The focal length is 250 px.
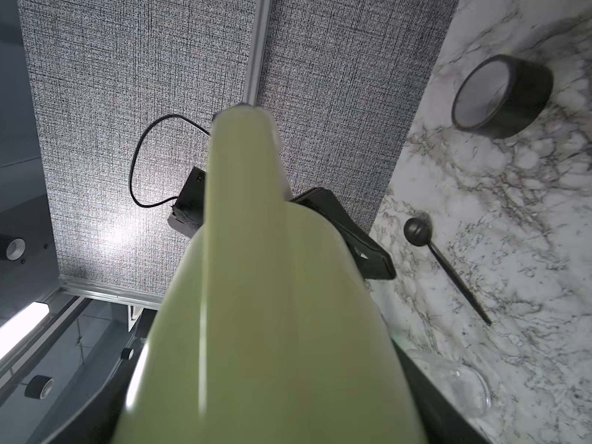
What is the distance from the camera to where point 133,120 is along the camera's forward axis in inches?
23.56

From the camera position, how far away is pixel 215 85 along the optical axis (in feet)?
1.945

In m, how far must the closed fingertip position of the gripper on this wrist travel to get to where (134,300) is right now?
0.902

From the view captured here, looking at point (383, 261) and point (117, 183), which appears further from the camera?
point (117, 183)

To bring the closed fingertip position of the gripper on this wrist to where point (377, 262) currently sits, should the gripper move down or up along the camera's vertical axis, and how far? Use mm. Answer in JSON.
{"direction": "up", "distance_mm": 26}

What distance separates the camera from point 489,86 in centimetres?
36.5

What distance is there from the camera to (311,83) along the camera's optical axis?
61.6 cm

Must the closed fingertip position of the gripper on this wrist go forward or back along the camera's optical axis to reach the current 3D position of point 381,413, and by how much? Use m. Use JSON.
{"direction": "back", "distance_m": 0.032}

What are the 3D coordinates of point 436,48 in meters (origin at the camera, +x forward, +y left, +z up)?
(0.617, -0.324, 0.383)

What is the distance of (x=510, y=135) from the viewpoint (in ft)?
1.224

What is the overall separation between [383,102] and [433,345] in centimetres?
51.6

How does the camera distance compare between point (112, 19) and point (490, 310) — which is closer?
point (490, 310)

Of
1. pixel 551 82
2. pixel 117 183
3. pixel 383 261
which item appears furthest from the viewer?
pixel 117 183

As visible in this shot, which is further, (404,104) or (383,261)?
(404,104)

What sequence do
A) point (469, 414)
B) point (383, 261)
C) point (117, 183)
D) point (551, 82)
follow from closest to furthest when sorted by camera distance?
point (383, 261)
point (551, 82)
point (469, 414)
point (117, 183)

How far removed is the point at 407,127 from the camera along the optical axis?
68.2cm

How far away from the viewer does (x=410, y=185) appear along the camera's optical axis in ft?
1.876

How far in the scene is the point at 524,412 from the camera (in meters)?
0.310

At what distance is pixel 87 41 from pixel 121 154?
254 millimetres

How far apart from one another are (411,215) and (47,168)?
0.957 metres

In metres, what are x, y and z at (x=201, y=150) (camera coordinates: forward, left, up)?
(0.650, 0.262, 0.184)

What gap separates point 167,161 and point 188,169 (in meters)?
0.060

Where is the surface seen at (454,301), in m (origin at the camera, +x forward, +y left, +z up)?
(0.417, -0.237, -0.113)

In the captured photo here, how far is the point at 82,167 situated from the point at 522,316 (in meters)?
0.948

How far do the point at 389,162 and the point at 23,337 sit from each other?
42.49 inches

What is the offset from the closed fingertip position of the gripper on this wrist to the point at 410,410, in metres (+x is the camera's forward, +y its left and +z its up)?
(-0.027, -0.042, 0.003)

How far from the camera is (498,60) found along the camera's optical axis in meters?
0.351
